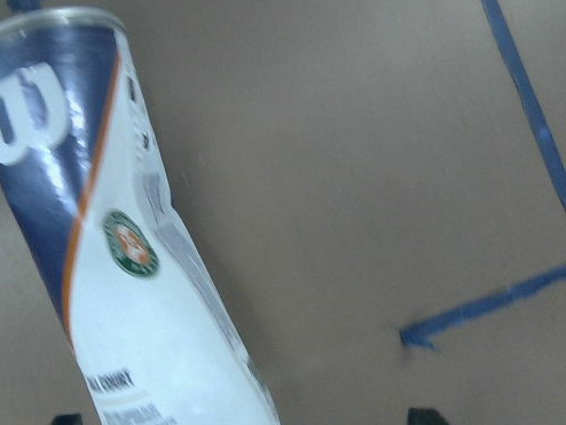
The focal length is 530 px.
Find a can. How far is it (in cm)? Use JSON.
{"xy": [47, 80], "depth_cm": 19.2}
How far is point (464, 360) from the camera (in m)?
0.287
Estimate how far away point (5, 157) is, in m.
0.196
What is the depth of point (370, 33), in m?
0.289
